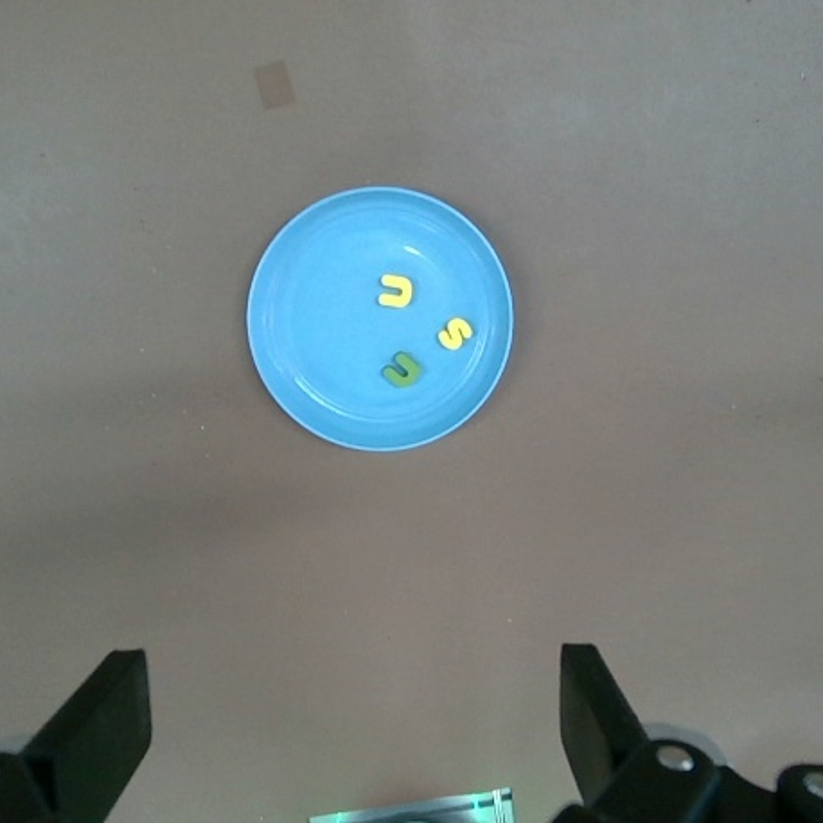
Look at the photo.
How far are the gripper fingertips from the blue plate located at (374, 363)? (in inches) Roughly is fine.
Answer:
around 15 in
